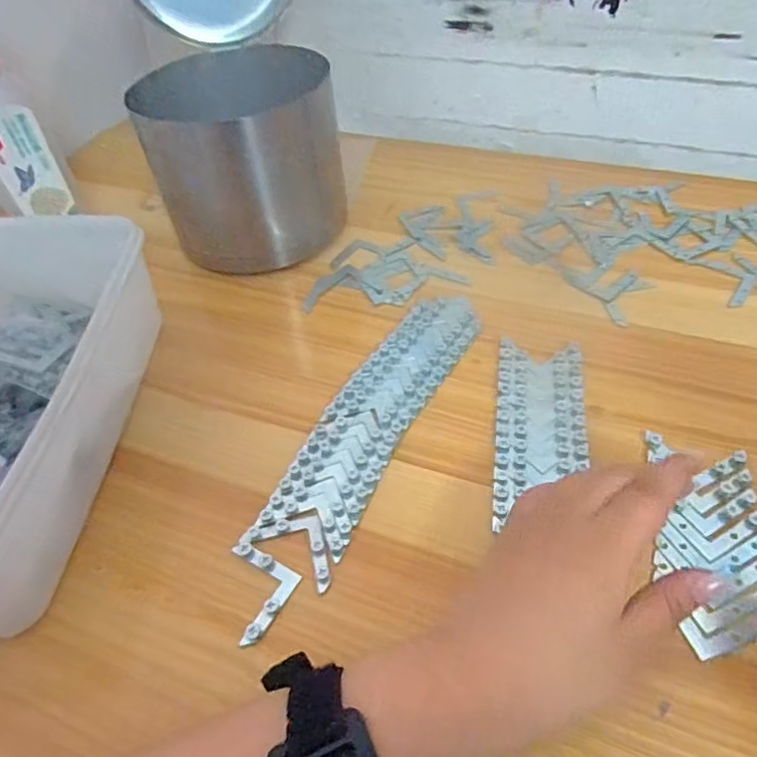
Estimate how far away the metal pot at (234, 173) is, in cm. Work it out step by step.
Edge pixels: (234, 47), (234, 274)
Actual size ≈ 18.5 cm
Size in the image = 274 − 47 = 227 px
Focal length ≈ 590 px
Distance = focal length × actual size ÷ size in the image = 590 × 18.5 ÷ 227 = 48.1 cm
